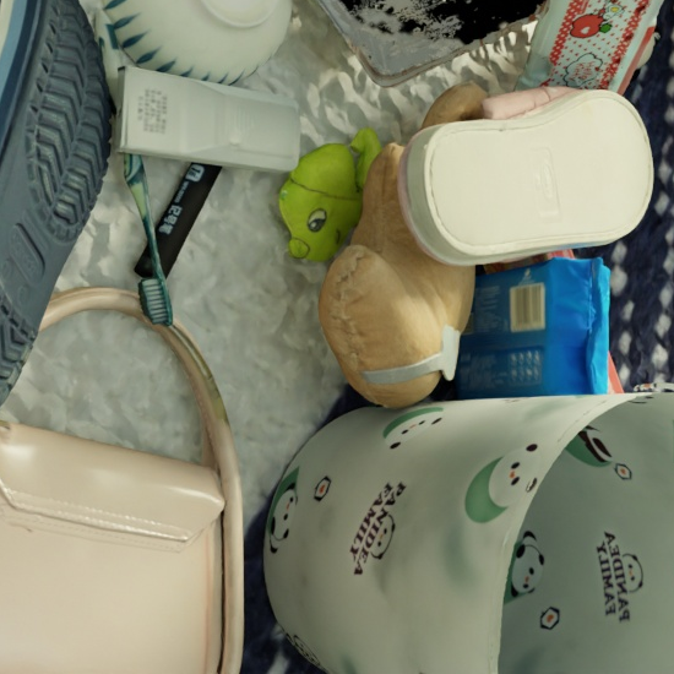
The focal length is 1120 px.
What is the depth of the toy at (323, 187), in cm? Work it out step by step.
Edge pixels: (361, 128), (320, 262)
Actual size across the view ≈ 9.3 cm
Size in the image = √((361 − 320)² + (262 − 128)²) = 140 px
Depth = focal length × actual size / size in the image = 1120 × 9.3 / 140 = 74.4 cm
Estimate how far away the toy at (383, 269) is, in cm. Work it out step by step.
Edge pixels: (463, 83), (377, 405)
Actual size across the view ≈ 21.6 cm
Size in the image = √((463 − 377)² + (405 − 83)²) = 333 px
Depth = focal length × actual size / size in the image = 1120 × 21.6 / 333 = 72.6 cm
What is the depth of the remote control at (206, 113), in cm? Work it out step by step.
Edge pixels: (119, 108), (299, 133)
Actual size across the view ≈ 10.9 cm
Size in the image = √((299 − 119)² + (133 − 108)²) = 182 px
Depth = focal length × actual size / size in the image = 1120 × 10.9 / 182 = 67.1 cm
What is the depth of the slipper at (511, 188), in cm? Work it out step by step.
Edge pixels: (401, 206), (652, 156)
Actual size across the view ≈ 16.6 cm
Size in the image = √((652 − 401)² + (206 − 156)²) = 256 px
Depth = focal length × actual size / size in the image = 1120 × 16.6 / 256 = 72.6 cm
